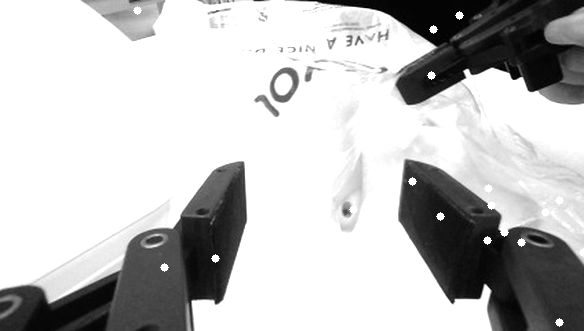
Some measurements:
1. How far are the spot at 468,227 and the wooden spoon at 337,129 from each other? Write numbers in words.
two hundred five millimetres
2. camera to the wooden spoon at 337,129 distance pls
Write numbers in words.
two hundred seventy millimetres
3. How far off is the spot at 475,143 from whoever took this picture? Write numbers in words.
two hundred seventy-six millimetres
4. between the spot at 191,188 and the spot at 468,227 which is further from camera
the spot at 191,188
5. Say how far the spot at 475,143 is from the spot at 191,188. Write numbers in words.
two hundred fifty-six millimetres
